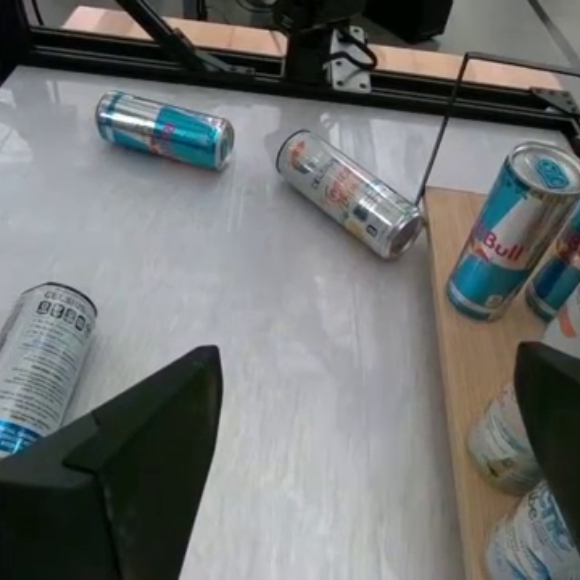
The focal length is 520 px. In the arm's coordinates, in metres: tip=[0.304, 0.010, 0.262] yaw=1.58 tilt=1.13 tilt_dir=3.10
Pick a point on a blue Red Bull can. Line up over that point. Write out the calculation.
Blue Red Bull can: pixel (540, 184)
Going straight down, the gripper lands: below the image
Offset right in the image ≈ 0.135 m
Offset up in the image ≈ 0.205 m
Image right, in the arm's axes = (cos(yaw), sin(yaw)) = (cos(1.58), sin(1.58)) = (-0.009, 1.000)
Image up, in the arm's axes = (-sin(yaw), cos(yaw)) = (-1.000, -0.009)
Move = offset right · image right + offset up · image up = 0.135 · (-0.009, 1.000) + 0.205 · (-1.000, -0.009) = (-0.206, 0.133) m
Target = tip + move = (0.304, 0.010) + (-0.206, 0.133) = (0.098, 0.143) m
Length of the move = √((-0.206)² + 0.133²) = 0.245 m
Lined up before moving (within 0.02 m)? 0.245 ≥ 0.02, so no
